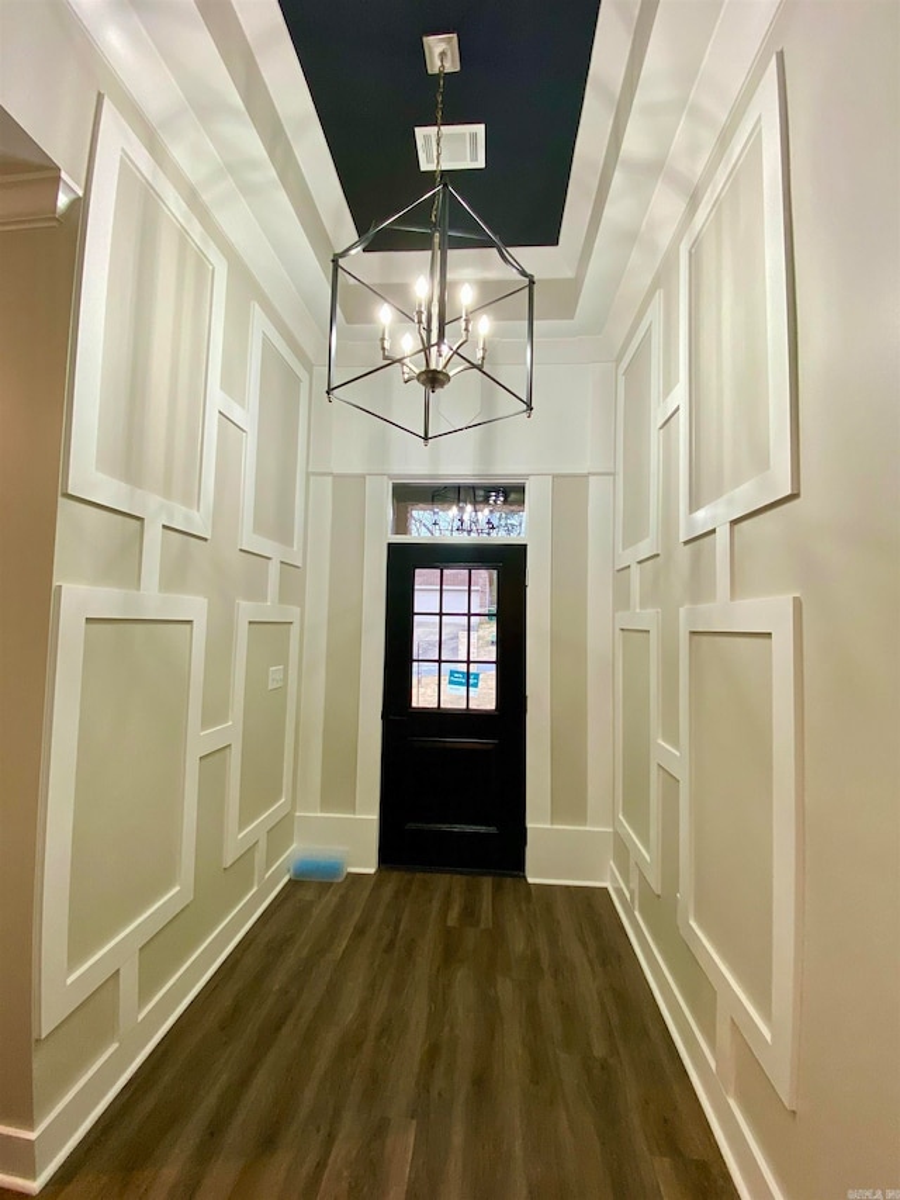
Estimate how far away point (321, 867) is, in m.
3.053
